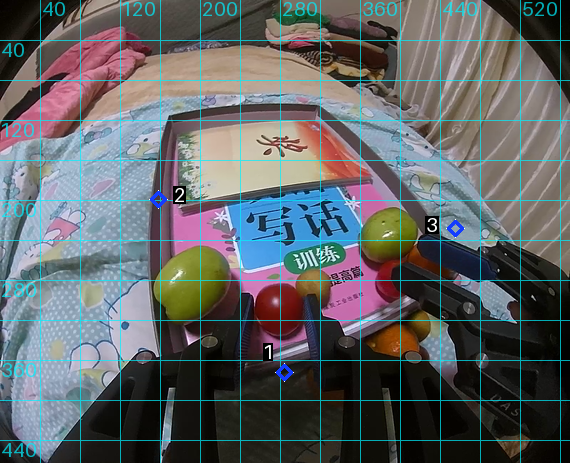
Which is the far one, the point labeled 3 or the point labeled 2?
point labeled 3
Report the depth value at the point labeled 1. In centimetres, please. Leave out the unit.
10
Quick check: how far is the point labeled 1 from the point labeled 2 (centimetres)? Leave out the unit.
15
